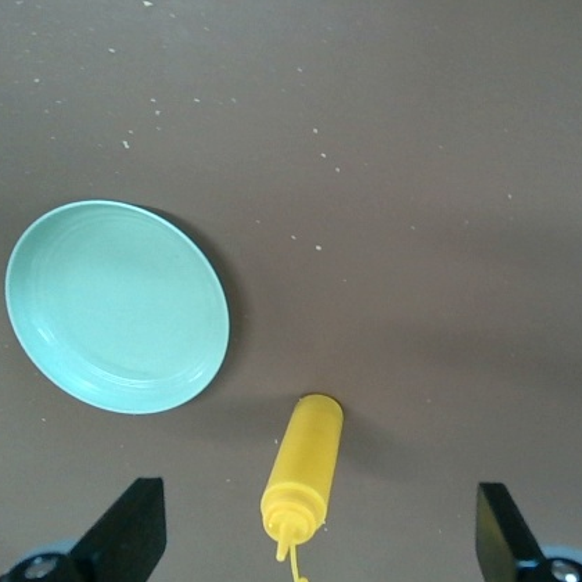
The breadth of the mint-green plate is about 19.8 cm.
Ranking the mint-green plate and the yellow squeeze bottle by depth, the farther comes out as the mint-green plate.
